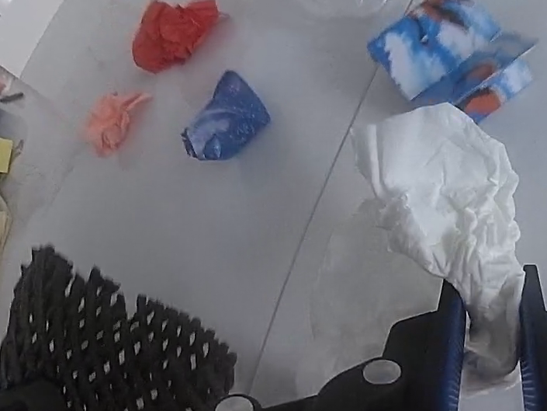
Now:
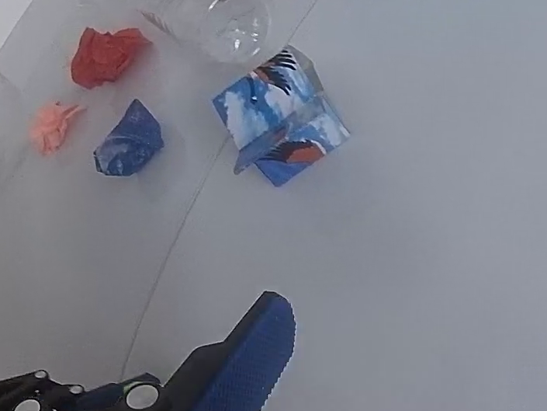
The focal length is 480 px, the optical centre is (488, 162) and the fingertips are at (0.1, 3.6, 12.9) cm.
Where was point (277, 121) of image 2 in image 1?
[455, 64]
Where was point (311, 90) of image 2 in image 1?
[494, 27]
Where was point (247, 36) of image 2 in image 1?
out of view
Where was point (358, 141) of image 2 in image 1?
[539, 84]
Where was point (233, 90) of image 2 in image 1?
[395, 31]
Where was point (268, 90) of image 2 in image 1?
[440, 29]
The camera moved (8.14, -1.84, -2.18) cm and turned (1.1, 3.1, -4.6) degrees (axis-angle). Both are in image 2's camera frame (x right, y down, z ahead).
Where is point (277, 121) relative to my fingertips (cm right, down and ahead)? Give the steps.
Same point in image 1: (455, 64)
Lens distortion: too large to triangulate
Estimated depth ≈ 21.4 cm
Right of the camera ≈ -10.2 cm
Down from the camera ≈ -2.0 cm
From the fingertips = (right, down, depth) - fingertips = (-10.2, -2.0, 21.4) - (0.1, 3.6, 12.9) = (-10.3, -5.6, 8.5) cm
Between the fingers? no
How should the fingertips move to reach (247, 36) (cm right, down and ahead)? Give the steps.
Same point in image 1: out of view, so can't triangulate
Estimated depth ≈ 26.8 cm
Right of the camera ≈ -15.2 cm
Down from the camera ≈ -7.9 cm
From the fingertips = (right, down, depth) - fingertips = (-15.2, -7.9, 26.8) - (0.1, 3.6, 12.9) = (-15.3, -11.5, 13.9) cm
Between the fingers? no
